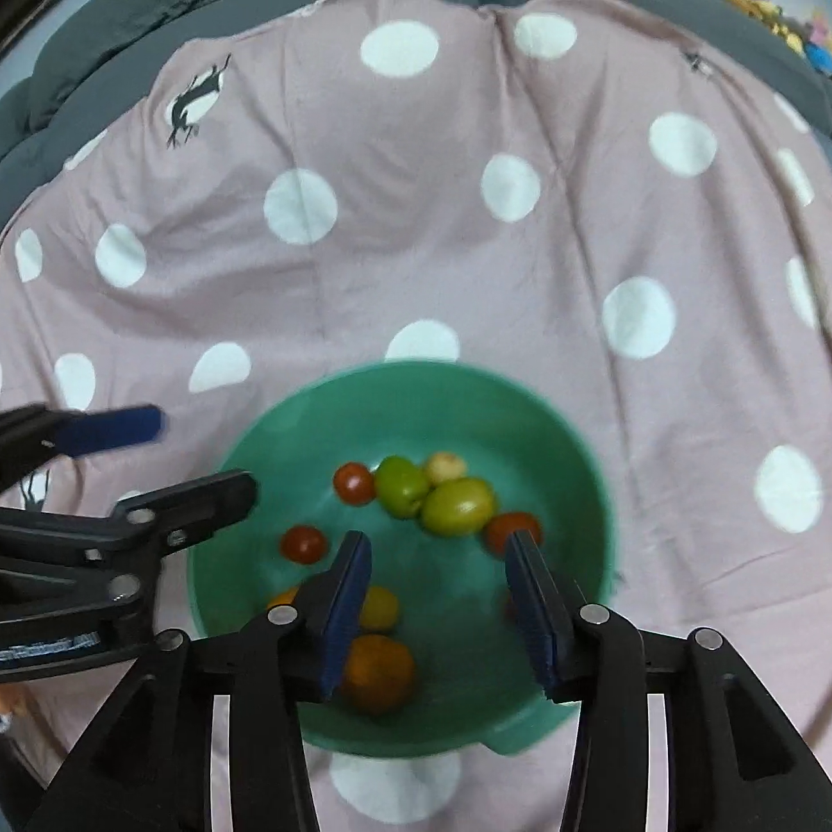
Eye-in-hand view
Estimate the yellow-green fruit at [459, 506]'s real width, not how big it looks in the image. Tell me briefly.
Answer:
The yellow-green fruit at [459, 506]: about 1.3 inches.
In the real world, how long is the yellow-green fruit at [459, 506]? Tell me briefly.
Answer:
1.8 inches or so.
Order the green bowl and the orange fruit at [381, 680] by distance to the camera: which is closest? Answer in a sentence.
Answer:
It's the orange fruit.
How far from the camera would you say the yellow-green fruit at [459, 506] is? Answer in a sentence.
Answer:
It's roughly 8.8 inches from the lens.
